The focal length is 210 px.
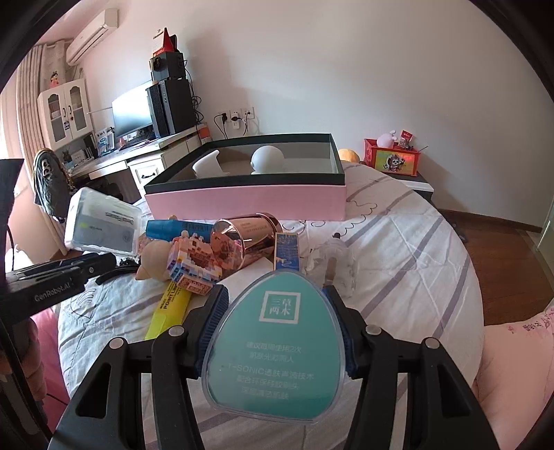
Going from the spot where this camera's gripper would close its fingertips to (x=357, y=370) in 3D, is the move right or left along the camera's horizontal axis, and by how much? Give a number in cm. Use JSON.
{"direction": "right", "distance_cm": 2.8}

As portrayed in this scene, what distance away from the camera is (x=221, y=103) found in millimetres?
1217

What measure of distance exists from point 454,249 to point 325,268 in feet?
0.524

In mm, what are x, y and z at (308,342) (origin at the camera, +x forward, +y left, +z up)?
(70, -13, -38)

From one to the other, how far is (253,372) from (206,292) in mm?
120

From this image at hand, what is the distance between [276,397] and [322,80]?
1.422 metres

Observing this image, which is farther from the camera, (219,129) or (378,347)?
(219,129)

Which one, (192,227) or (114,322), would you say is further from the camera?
(192,227)

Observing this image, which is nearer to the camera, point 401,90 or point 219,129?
point 401,90

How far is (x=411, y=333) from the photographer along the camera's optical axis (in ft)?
0.394

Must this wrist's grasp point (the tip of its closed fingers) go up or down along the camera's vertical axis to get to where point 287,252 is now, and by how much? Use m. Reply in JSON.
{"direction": "up", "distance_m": 0.025}

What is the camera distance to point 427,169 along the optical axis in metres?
1.173

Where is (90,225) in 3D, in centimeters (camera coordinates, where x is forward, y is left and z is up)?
(14.2, 16.6, 1.0)

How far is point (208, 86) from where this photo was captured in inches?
44.89

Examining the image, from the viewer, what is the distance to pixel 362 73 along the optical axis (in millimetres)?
928

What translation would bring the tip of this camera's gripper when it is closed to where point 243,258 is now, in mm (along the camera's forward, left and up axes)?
(42, 25, 20)

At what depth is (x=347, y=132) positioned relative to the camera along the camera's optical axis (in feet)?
3.898

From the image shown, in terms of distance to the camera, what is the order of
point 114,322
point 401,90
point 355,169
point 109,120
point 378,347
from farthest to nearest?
point 109,120
point 401,90
point 355,169
point 114,322
point 378,347

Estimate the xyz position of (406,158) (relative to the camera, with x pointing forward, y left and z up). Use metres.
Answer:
(1.005, -0.774, 0.460)

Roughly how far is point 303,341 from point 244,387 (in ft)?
0.088

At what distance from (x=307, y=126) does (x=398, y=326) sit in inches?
53.06

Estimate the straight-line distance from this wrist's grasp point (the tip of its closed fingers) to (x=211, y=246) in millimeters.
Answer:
88

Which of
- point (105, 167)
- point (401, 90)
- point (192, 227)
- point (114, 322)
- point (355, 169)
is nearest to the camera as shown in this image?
point (114, 322)

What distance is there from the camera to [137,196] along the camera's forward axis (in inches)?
74.61

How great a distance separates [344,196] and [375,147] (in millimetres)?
1048

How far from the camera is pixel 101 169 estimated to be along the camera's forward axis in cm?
107.0

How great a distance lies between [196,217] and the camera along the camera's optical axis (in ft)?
0.917
